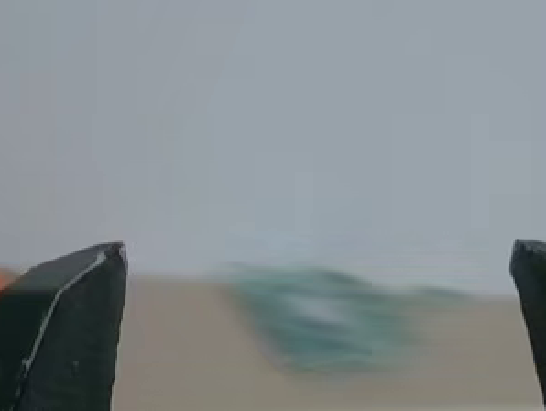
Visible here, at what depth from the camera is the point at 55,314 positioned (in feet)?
0.24

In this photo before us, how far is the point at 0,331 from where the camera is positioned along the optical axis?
0.07 meters

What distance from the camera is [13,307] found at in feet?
0.24

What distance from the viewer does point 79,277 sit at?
0.269 ft

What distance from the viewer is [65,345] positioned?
7.5cm

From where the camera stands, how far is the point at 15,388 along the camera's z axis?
0.207ft

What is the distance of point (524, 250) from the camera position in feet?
0.33

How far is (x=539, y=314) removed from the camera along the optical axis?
0.319 ft
